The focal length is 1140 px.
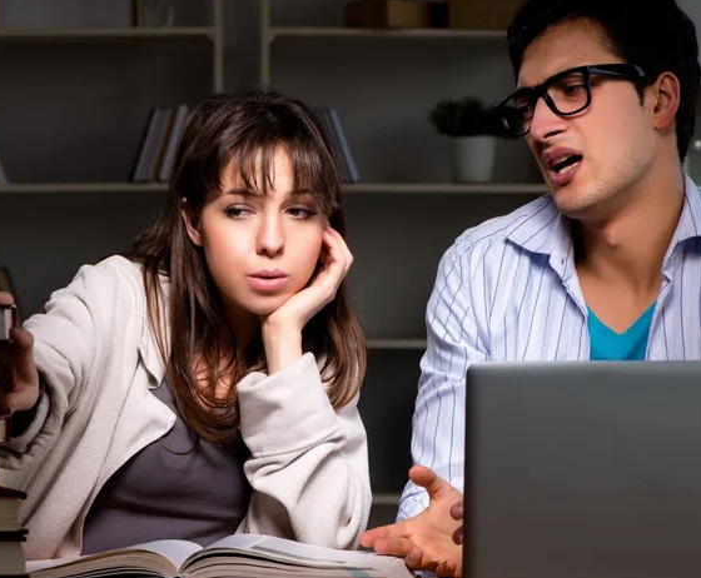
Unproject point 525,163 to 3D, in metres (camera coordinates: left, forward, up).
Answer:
(-0.61, 3.96, 0.44)

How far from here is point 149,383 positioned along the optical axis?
61.4 inches

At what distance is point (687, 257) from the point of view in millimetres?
1945

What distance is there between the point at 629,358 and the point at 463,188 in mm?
1767

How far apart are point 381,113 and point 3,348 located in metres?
2.92

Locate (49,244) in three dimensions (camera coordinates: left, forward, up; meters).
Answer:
(1.03, 3.87, 0.15)

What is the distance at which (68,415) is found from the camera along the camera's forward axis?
150 centimetres

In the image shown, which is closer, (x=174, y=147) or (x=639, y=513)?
(x=639, y=513)

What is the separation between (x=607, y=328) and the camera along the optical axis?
1.91 metres

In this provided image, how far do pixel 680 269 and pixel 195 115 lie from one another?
862mm

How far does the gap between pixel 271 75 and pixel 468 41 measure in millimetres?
683

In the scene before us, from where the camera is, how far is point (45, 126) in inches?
151

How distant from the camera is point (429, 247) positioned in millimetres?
4003

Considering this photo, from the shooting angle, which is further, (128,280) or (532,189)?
(532,189)

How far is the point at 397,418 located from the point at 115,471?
2.57 m

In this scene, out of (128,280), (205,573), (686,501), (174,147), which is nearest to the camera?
(686,501)

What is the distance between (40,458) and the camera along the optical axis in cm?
133

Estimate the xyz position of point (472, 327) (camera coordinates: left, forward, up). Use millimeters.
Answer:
(-208, 1943, -65)

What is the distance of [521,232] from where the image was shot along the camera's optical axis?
2011 millimetres

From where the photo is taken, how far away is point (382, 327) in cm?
399

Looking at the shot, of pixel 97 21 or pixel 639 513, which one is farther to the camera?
pixel 97 21

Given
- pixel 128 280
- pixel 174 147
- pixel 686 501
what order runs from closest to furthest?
pixel 686 501
pixel 128 280
pixel 174 147

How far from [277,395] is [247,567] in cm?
36
